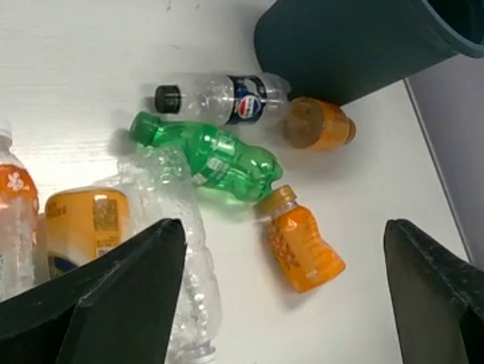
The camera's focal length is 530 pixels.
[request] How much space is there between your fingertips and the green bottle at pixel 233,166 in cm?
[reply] Roughly 38.2 cm.
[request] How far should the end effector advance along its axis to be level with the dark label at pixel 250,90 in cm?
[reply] About 34.5 cm.
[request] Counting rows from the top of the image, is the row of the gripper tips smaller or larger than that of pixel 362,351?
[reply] The row number is smaller for the gripper tips.
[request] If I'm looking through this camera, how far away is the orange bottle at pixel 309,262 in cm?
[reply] I'd say 55.9 cm.
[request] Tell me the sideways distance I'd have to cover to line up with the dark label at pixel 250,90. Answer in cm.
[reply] It's 5.0 cm left.
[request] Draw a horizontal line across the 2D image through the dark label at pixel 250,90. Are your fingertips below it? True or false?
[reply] True.
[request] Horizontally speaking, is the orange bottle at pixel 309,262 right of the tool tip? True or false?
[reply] True
